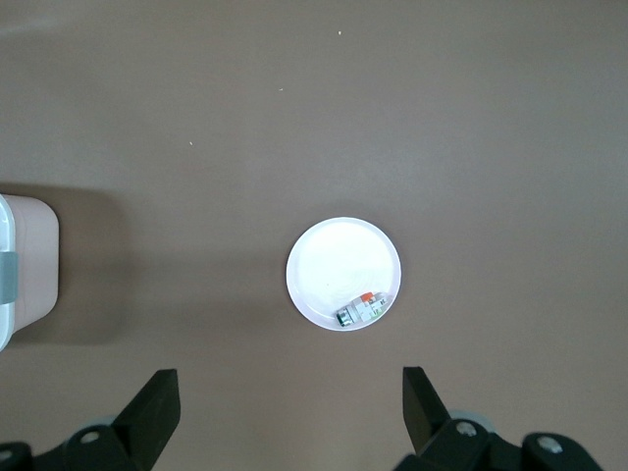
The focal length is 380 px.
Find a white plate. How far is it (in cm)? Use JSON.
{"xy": [343, 259], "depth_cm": 62.1}
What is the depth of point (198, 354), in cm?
63.1
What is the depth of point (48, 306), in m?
0.584
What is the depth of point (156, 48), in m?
0.594
